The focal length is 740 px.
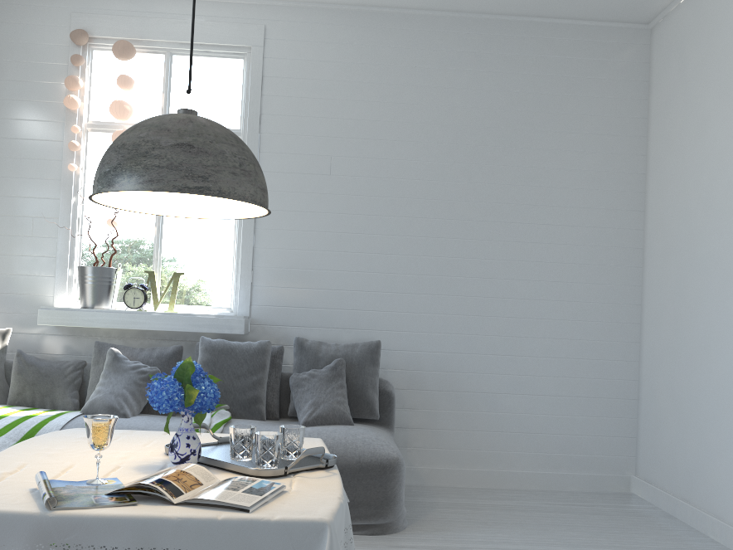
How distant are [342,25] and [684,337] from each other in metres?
3.44

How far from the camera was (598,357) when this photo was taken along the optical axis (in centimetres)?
574

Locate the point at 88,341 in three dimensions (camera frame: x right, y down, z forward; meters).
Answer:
(-2.11, 0.50, 5.57)

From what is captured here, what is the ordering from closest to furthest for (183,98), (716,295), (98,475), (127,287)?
(98,475) < (716,295) < (127,287) < (183,98)

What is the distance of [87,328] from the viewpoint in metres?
5.57

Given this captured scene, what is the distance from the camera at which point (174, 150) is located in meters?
2.26

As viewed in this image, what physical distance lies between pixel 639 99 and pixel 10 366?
16.9 feet

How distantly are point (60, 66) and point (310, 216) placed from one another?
223 cm

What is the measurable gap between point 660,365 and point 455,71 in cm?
272

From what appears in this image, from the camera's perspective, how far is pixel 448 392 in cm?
567

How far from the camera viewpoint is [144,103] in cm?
577

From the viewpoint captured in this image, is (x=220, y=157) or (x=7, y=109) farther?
(x=7, y=109)

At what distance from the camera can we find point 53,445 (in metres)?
2.69

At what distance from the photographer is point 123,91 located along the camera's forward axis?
5763 mm

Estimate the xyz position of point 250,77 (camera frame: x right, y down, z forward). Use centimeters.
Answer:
(-89, -152, 573)

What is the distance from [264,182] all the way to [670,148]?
3950mm

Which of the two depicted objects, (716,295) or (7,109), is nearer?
(716,295)

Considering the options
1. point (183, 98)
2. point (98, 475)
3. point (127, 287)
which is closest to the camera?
point (98, 475)

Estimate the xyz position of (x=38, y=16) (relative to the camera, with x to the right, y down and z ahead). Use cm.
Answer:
(-252, -198, 570)

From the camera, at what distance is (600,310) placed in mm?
5759

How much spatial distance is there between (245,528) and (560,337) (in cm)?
431

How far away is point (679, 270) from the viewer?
203 inches

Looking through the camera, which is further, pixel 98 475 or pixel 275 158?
pixel 275 158
